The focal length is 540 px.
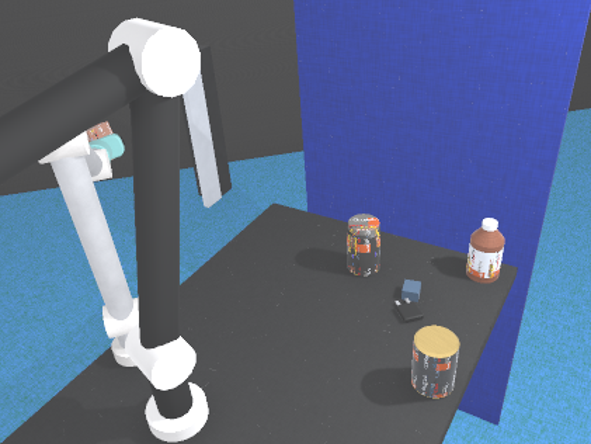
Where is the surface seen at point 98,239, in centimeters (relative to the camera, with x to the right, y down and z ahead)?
(-32.9, 2.9, 88.9)

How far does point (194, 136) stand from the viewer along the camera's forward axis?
2.845 m

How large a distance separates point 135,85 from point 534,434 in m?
1.715

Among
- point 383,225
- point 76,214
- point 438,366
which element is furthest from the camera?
point 383,225

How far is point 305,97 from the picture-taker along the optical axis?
1553 millimetres

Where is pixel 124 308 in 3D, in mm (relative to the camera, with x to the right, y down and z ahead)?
(-322, 161, 1000)

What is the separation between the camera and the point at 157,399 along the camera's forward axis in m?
0.896

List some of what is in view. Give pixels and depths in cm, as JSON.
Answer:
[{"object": "can", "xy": [434, 361], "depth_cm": 91.4}, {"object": "bottle", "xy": [485, 253], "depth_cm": 116.9}, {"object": "jar", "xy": [364, 245], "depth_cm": 119.9}]

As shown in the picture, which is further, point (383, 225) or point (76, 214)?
point (383, 225)

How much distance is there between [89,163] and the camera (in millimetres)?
966

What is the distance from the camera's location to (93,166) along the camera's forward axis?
3.334ft

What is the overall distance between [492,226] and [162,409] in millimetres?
743

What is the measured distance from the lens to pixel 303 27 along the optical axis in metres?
1.442

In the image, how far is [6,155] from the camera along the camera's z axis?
1.880 ft

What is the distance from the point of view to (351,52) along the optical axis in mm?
1409

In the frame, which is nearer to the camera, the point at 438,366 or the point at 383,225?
the point at 438,366

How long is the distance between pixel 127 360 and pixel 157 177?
0.499m

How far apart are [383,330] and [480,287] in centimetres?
25.2
